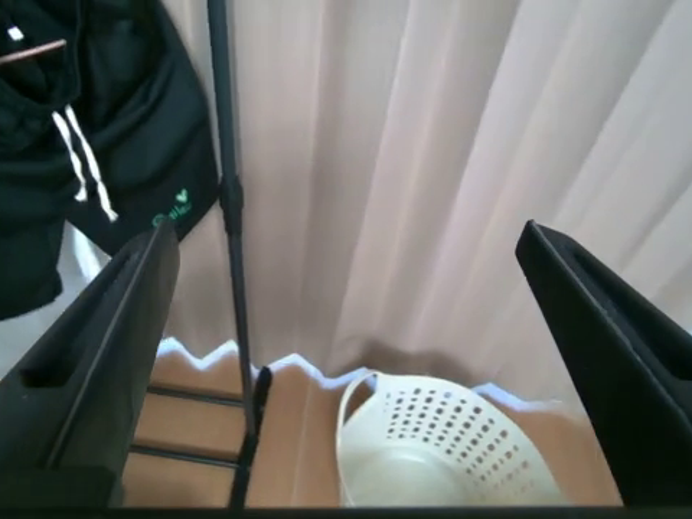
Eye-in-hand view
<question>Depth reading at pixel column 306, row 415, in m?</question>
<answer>~1.27 m</answer>
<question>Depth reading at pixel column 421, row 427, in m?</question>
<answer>~1.21 m</answer>
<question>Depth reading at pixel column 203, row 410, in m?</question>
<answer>~1.23 m</answer>
